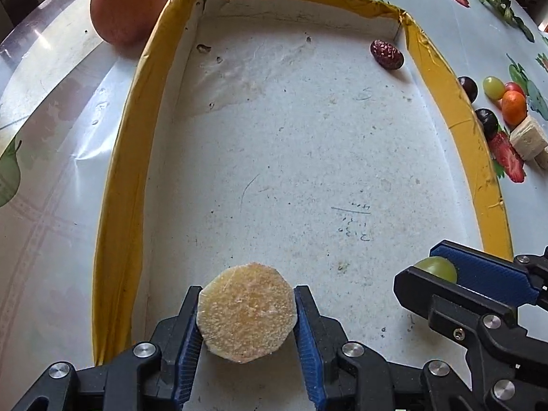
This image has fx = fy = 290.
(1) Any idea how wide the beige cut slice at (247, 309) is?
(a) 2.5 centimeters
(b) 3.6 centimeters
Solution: (b) 3.6 centimeters
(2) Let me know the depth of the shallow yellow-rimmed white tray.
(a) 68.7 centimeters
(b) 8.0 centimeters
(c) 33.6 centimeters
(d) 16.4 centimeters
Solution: (d) 16.4 centimeters
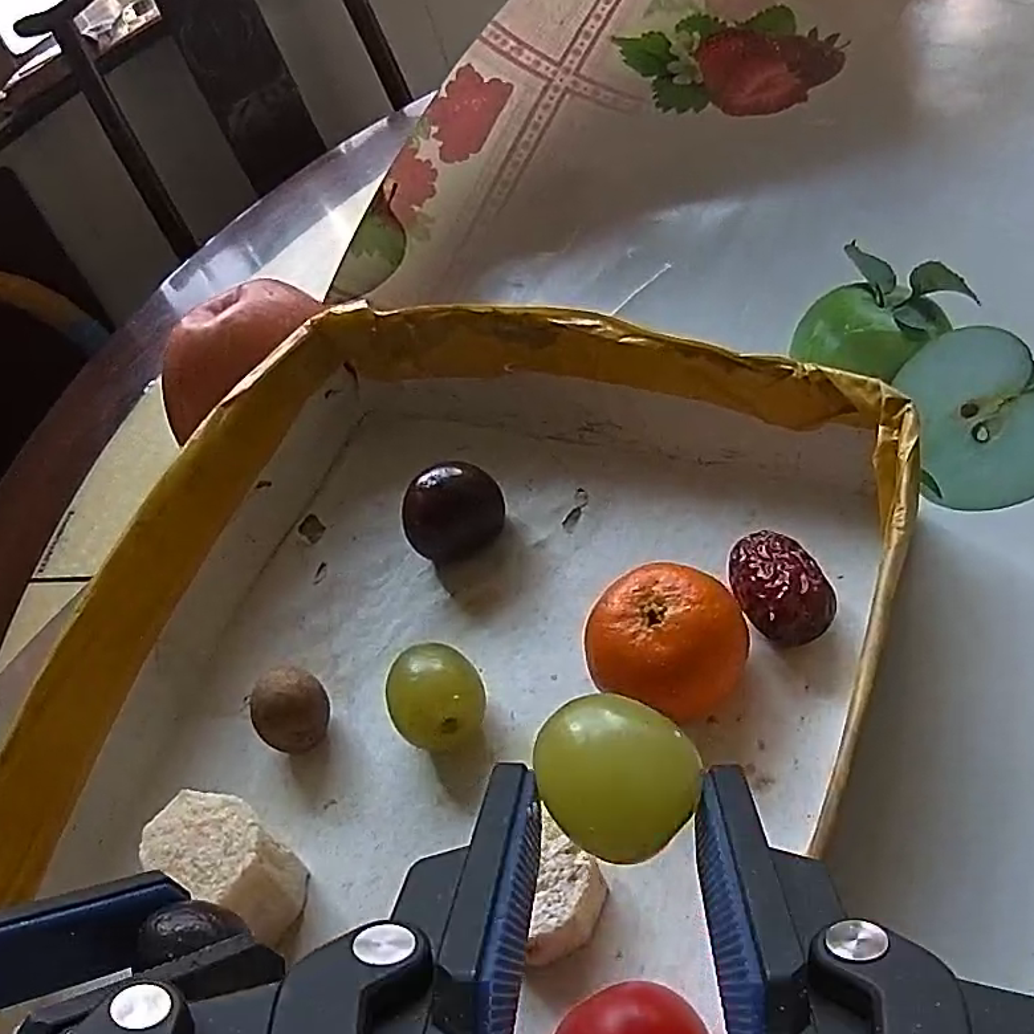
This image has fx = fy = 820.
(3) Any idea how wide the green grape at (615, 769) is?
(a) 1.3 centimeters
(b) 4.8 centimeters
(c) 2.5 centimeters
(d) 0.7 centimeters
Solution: (c) 2.5 centimeters
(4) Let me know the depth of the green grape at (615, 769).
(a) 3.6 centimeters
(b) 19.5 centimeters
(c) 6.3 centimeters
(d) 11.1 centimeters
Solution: (d) 11.1 centimeters
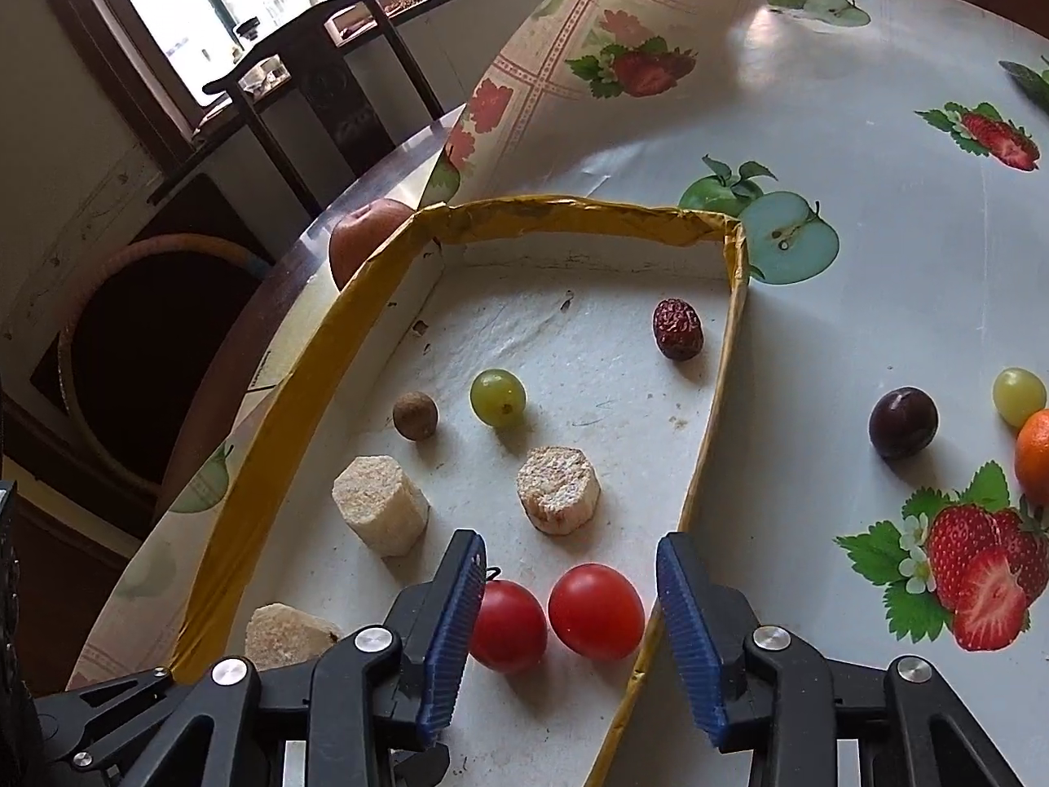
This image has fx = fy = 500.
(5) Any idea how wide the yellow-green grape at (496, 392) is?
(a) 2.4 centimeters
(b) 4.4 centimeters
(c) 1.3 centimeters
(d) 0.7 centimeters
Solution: (a) 2.4 centimeters
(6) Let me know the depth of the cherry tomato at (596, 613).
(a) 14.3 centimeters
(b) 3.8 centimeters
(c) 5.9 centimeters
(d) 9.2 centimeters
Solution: (a) 14.3 centimeters
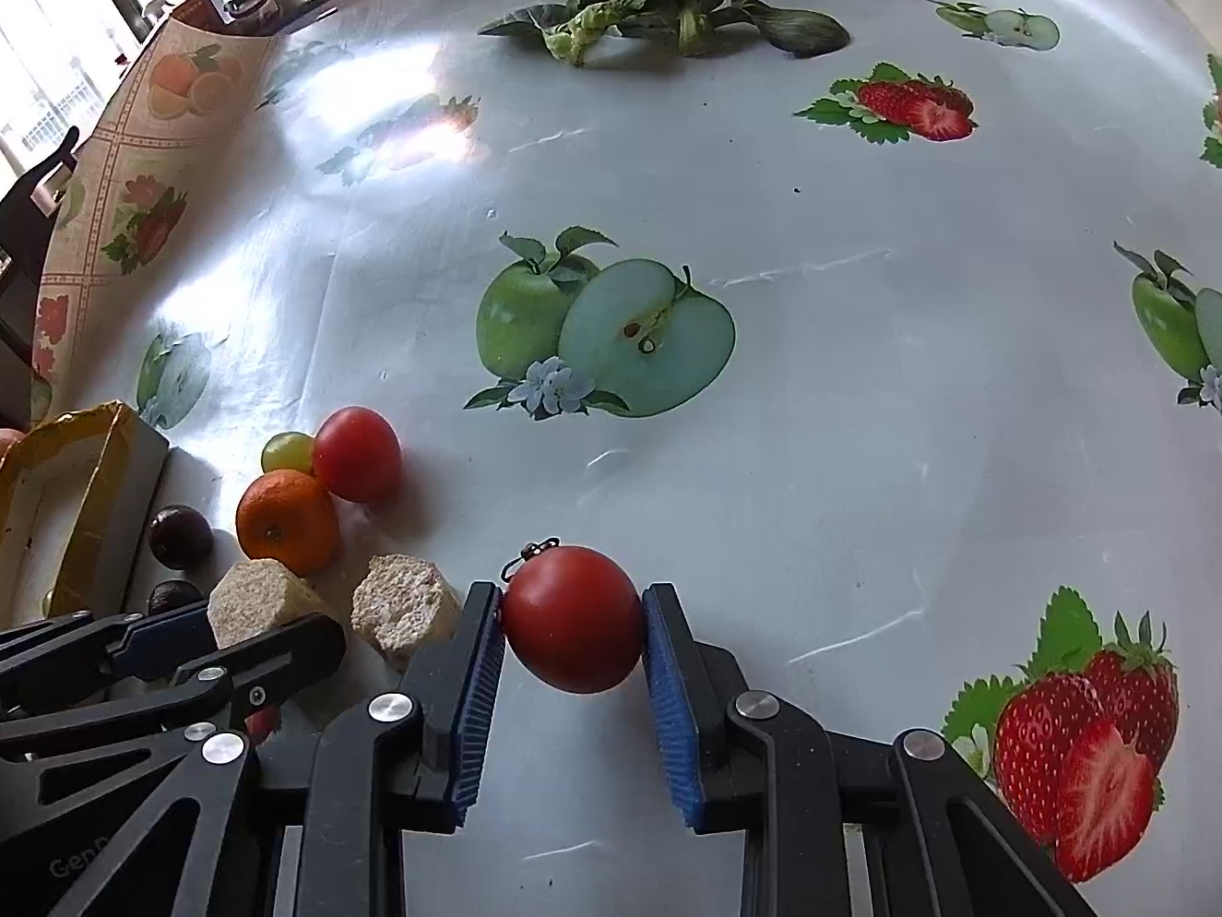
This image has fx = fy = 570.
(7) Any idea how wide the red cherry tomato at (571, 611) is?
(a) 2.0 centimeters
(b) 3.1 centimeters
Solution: (b) 3.1 centimeters
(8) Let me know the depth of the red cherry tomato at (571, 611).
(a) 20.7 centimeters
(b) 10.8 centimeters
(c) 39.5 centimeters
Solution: (b) 10.8 centimeters
